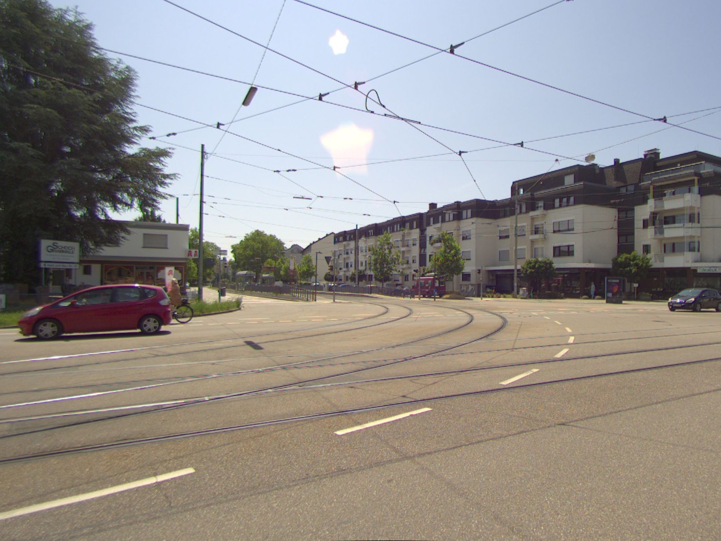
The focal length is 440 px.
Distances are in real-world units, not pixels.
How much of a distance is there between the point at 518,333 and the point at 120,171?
2714cm

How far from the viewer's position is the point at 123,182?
91.3 feet

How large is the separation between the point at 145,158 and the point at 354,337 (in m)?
23.1

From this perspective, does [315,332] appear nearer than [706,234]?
Yes

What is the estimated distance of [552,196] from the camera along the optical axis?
51.4 metres

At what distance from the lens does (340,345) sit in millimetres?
10863

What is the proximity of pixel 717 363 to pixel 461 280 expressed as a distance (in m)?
46.7

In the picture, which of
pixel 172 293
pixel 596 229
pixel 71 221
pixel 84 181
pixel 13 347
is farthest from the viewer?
pixel 596 229

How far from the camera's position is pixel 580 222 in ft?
157

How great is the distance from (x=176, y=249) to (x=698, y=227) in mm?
52234

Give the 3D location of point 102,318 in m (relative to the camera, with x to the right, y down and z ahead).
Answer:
(-7.48, 1.33, 13.41)

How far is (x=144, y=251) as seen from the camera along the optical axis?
44.7 metres

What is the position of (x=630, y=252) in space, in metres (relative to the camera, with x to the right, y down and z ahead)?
(27.61, -1.75, 43.69)

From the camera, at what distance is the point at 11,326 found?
16.4m

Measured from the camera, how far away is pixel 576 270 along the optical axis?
51533 mm

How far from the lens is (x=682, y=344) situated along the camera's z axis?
35.4 feet

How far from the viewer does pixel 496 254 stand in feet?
195

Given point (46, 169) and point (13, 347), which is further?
point (46, 169)

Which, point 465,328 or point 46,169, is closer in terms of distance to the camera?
point 465,328

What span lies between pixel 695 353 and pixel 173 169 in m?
30.6

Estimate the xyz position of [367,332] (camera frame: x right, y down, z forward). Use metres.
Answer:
(0.22, 1.77, 13.31)

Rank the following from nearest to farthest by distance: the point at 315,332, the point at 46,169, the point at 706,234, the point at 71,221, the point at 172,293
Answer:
the point at 315,332 → the point at 172,293 → the point at 46,169 → the point at 71,221 → the point at 706,234

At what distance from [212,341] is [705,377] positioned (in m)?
10.2
